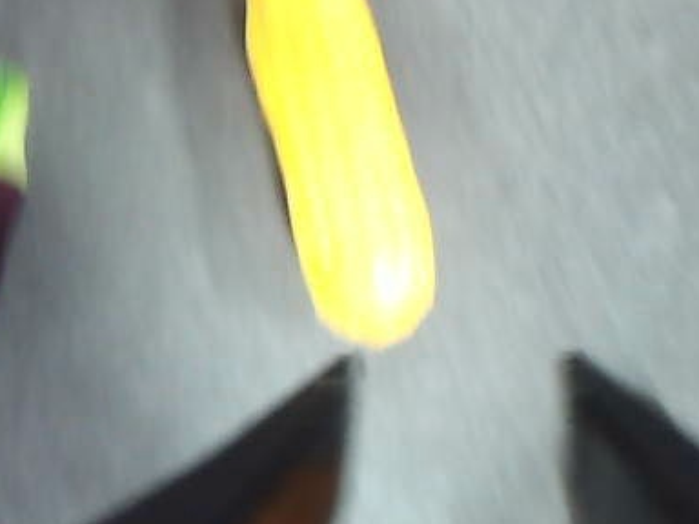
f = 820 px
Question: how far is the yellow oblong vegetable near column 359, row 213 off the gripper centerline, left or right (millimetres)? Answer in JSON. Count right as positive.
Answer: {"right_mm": -31}

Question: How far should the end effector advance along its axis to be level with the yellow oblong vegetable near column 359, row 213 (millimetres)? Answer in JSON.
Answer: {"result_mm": 127}

